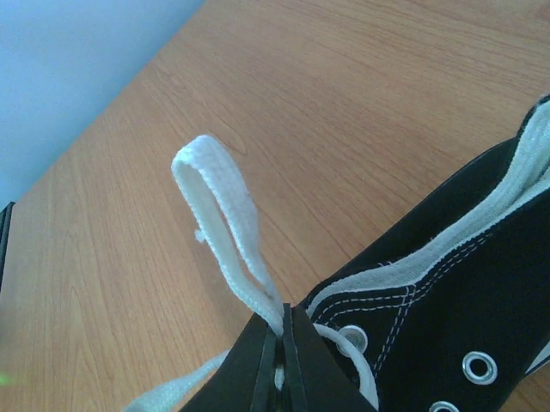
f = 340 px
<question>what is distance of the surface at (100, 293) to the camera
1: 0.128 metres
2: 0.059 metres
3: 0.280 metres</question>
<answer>3</answer>
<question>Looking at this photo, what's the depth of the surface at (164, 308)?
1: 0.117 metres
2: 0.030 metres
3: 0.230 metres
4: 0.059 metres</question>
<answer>3</answer>
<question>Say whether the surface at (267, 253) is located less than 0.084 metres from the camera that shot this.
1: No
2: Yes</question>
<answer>1</answer>
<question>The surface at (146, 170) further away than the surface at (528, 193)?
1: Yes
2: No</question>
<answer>1</answer>
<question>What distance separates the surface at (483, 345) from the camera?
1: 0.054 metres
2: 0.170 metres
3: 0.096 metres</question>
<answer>3</answer>
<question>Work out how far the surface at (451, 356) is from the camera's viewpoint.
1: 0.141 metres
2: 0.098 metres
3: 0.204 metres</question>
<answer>2</answer>
